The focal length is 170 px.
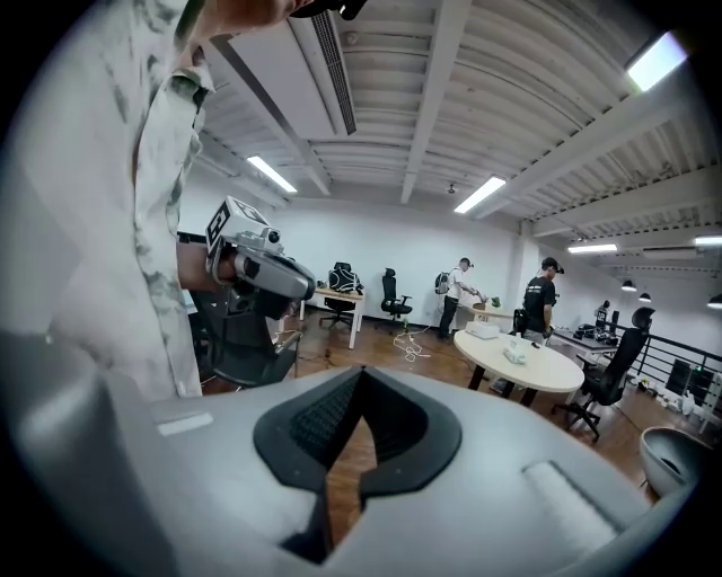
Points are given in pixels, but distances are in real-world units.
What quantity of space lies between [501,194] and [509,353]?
8.862ft

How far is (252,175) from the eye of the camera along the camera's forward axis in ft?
7.734

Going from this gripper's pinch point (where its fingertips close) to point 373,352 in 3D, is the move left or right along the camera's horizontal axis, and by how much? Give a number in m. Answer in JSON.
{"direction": "right", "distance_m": 0.157}

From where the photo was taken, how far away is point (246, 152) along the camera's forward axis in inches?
88.49

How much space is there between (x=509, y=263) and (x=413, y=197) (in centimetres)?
267.1

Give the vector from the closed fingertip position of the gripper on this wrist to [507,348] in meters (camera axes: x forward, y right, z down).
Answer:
(0.735, 0.905, 0.344)

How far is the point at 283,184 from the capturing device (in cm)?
249.0

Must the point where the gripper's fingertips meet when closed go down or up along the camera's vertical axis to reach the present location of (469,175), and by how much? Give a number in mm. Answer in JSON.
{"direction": "up", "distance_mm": 1856}

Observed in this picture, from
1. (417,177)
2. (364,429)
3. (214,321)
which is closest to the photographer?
(214,321)

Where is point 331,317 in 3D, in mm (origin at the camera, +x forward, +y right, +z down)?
(3129, -597, 599)

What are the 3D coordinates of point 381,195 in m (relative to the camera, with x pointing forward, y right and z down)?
(3.349, 0.397, -1.899)

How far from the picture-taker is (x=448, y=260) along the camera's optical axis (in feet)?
11.185

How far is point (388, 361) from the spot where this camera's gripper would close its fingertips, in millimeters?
2187

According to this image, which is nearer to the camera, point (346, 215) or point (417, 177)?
point (417, 177)

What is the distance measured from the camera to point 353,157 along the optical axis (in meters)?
2.435

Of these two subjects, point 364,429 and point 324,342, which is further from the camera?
point 324,342

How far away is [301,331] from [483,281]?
3.805 metres

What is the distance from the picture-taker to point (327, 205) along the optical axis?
3632 millimetres

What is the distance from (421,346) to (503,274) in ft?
8.706

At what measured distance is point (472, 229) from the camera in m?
3.281

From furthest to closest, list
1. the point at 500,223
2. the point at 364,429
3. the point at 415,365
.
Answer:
the point at 500,223 > the point at 415,365 > the point at 364,429

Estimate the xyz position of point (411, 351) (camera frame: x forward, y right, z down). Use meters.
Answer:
(2.416, 0.723, 0.989)

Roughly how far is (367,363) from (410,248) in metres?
2.499

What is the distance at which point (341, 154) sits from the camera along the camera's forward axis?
94.50 inches

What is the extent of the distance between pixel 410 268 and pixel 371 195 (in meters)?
1.765

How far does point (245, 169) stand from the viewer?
7.513 ft

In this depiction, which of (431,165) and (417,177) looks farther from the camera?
(417,177)
